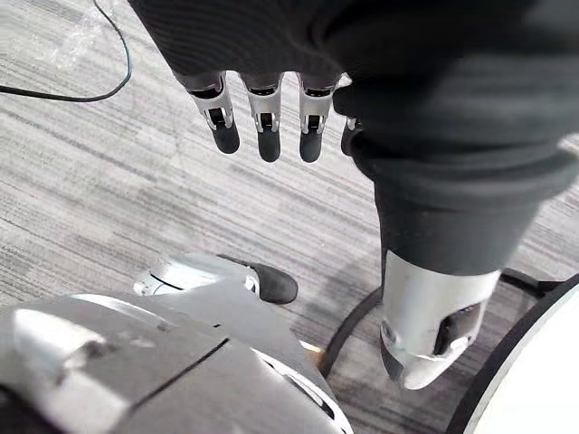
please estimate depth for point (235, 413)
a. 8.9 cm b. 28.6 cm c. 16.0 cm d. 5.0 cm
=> a.
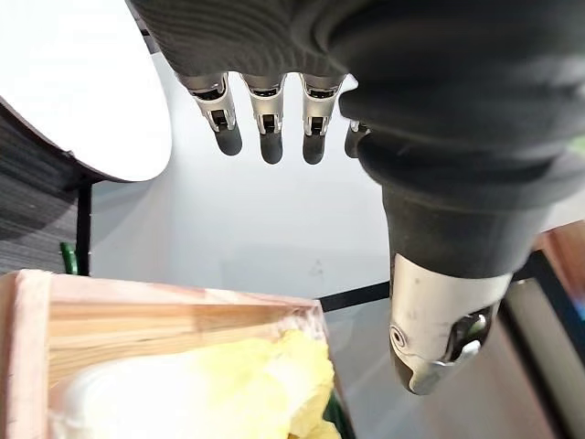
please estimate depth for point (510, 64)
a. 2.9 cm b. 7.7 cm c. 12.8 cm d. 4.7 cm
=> d.
